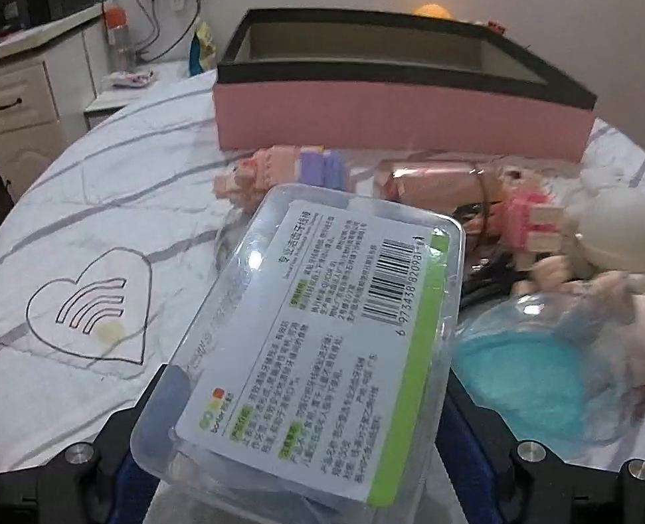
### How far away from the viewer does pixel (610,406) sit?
12.5 centimeters.

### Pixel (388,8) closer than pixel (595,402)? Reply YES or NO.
NO.

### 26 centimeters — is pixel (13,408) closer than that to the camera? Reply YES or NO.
YES.

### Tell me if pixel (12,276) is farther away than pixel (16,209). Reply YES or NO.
NO.

